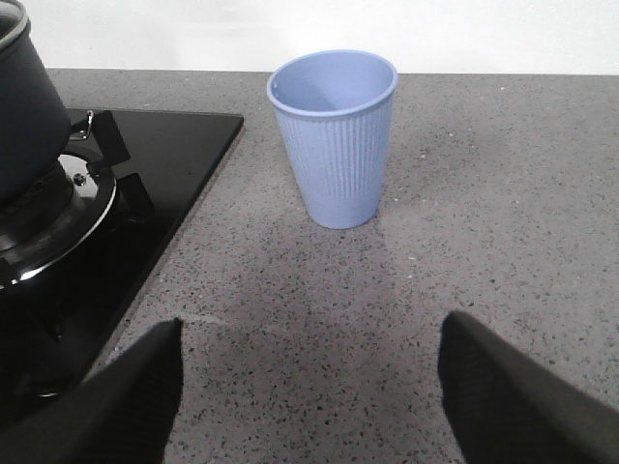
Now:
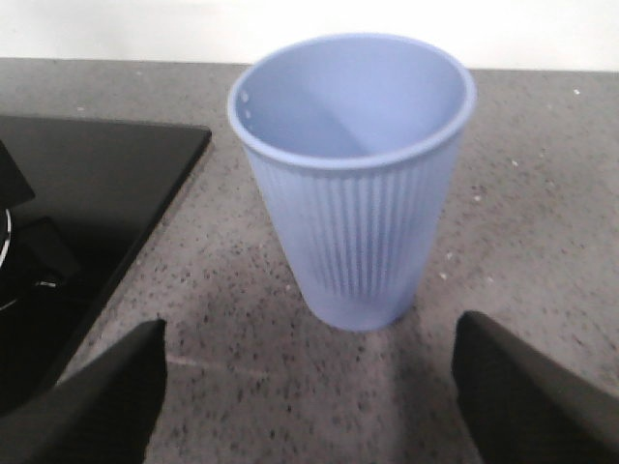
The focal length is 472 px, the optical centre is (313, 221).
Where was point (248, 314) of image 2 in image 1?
[273, 223]
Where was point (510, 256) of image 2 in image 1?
[439, 188]
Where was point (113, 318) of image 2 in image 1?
[190, 227]
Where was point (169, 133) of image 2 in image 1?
[214, 119]
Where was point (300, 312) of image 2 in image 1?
[306, 221]
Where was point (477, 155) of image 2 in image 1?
[426, 130]
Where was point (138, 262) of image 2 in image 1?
[201, 197]
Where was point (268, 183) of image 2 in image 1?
[288, 128]
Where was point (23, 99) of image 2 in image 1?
[103, 98]
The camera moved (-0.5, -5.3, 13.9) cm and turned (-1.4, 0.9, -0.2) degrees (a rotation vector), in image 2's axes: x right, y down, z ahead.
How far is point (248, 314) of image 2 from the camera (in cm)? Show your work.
Match in image 1: (273, 223)
Lens distortion: small
With the camera's turn undone = (273, 223) rotated by (1.4, -0.9, 0.2) degrees = (266, 211)
Parallax in y = 211 - 314 = -103 px
Pixels from centre = 211 - 221 = -10 px
Depth = (focal length × move down - pixels from centre × move ahead) / parallax = (472 × (-5.3) - (-10) × 13.9) / (-103) = (-2501.6 - (-139)) / (-103) = -2362.6 / (-103) = 22.9 cm
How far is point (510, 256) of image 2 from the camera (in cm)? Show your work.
Match in image 1: (439, 188)
Lens distortion: small
With the camera's turn undone = (439, 188) rotated by (1.4, -0.9, 0.2) degrees = (431, 177)
Parallax in x = 431 - 510 = -79 px
Pixels from centre = 431 - 313 = 118 px
Depth = (focal length × move right - pixels from centre × move ahead) / parallax = (472 × (-0.5) - 118 × 13.9) / (-79) = (-236 - 1640.2) / (-79) = -1876.2 / (-79) = 23.7 cm
